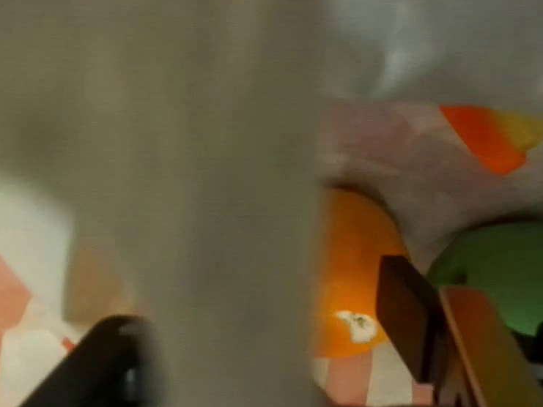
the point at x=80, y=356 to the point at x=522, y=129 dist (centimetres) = 15.2
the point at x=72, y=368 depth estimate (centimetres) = 9.7
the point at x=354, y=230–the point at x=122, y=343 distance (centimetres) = 10.6
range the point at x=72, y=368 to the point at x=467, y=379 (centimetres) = 7.6
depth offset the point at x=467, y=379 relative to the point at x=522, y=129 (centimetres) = -7.3
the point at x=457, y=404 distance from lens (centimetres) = 11.5
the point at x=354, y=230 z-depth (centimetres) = 19.2
